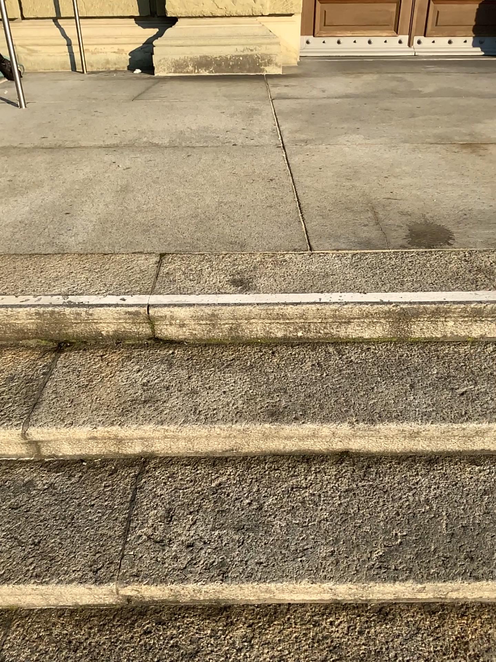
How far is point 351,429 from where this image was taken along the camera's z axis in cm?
131

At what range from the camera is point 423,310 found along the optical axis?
150cm

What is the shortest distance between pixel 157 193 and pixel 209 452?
1.24m

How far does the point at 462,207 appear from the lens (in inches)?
81.3

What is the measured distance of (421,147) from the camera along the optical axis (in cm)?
284

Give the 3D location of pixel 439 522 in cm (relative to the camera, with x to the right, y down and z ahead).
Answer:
(42, 43, 119)

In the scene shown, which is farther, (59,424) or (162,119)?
(162,119)

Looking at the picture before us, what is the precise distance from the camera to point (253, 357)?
1.49m

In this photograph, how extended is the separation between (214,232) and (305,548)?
3.60ft

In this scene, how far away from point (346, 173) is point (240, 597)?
1.85 meters

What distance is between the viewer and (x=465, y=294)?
148 cm

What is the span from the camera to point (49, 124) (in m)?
3.46

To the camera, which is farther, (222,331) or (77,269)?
(77,269)

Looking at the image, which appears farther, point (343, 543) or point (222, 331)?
point (222, 331)

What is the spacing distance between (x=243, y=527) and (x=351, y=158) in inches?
79.5

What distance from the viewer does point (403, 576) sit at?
1.10 metres

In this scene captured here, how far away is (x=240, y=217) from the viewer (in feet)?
6.55

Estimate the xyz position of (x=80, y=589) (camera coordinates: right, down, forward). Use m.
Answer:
(-0.34, 0.54, 1.11)

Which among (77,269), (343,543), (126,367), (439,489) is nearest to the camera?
(343,543)

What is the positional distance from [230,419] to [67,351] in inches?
20.7

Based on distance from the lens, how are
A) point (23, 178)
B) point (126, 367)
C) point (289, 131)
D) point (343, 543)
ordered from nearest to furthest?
1. point (343, 543)
2. point (126, 367)
3. point (23, 178)
4. point (289, 131)

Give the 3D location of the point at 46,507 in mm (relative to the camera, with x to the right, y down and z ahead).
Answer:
(-452, 412, 1236)

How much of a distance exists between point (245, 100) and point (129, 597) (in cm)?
373
